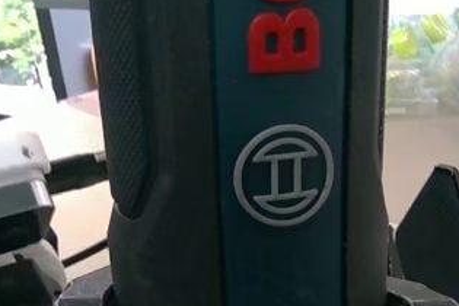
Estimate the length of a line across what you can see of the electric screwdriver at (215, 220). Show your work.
Real span ≈ 3.4 cm
Opposite edges: (111, 220), (385, 220)
Span in the image = 385 − 111 = 274 px
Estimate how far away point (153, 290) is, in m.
0.070
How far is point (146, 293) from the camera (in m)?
0.071
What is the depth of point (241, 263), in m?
0.065
